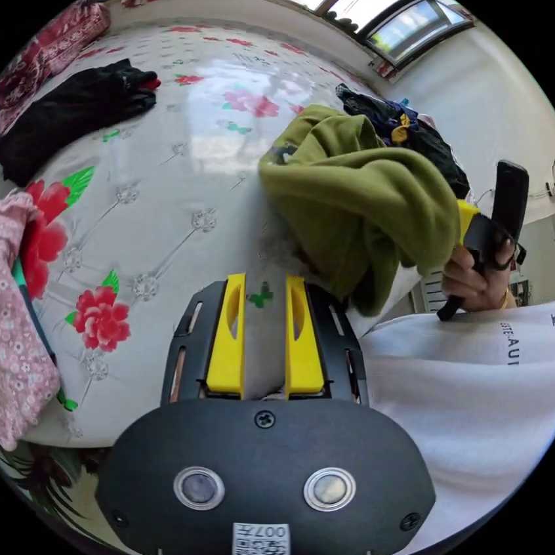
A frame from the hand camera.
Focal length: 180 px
Depth to point column 221, row 267, please. (Unit: m) Reply in plain English.
That's 0.292 meters.
Point column 173, row 144 is less than 0.5 meters from camera, true?
Yep.
how much farther is point column 284, row 239 compared to point column 252, row 389
(Unit: m) Reply in plain English.
It's 0.081 meters farther away.
Point column 160, row 239 — depth? (Unit: m) Reply in plain English.
About 0.255 meters.
From where this photo was taken, how far away is point column 199, row 407? (Unit: m) Reply in plain English.
Around 0.047 meters.
distance camera point column 119, row 388
(Unit: m) Reply in plain English.
The camera is 0.178 meters from point column 119, row 388.
